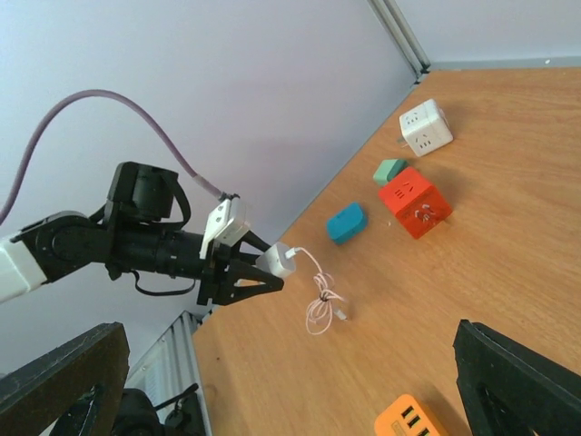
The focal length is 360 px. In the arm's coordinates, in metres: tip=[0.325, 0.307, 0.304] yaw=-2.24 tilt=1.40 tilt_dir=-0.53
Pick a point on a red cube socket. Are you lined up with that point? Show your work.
Red cube socket: pixel (412, 199)
Going straight down, the gripper lands: below the image
Gap right in the image ≈ 0.011 m
Gap up in the image ≈ 0.298 m
Image right, in the arm's axes = (cos(yaw), sin(yaw)) = (cos(-2.24), sin(-2.24)) = (-0.620, -0.784)
Image up, in the arm's axes = (-sin(yaw), cos(yaw)) = (0.784, -0.620)
Move = gap right · image right + gap up · image up = 0.011 · (-0.620, -0.784) + 0.298 · (0.784, -0.620) = (0.227, -0.193) m
Target = tip + move = (0.325, 0.307) + (0.227, -0.193) = (0.552, 0.114) m
Length of the move = √(0.227² + (-0.193)²) = 0.298 m
Lined up (within 0.02 m)? 0.298 ≥ 0.02, so no
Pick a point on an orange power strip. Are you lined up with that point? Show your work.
Orange power strip: pixel (406, 418)
Going straight down, the gripper lands: below the image
Gap right in the image ≈ -0.075 m
Gap up in the image ≈ 0.081 m
Image right, in the arm's axes = (cos(yaw), sin(yaw)) = (cos(-2.24), sin(-2.24)) = (-0.620, -0.784)
Image up, in the arm's axes = (-sin(yaw), cos(yaw)) = (0.784, -0.620)
Move = gap right · image right + gap up · image up = -0.075 · (-0.620, -0.784) + 0.081 · (0.784, -0.620) = (0.110, 0.009) m
Target = tip + move = (0.325, 0.307) + (0.110, 0.009) = (0.435, 0.316) m
Length of the move = √(0.110² + 0.009²) = 0.110 m
Lined up (within 0.02 m)? 0.110 ≥ 0.02, so no
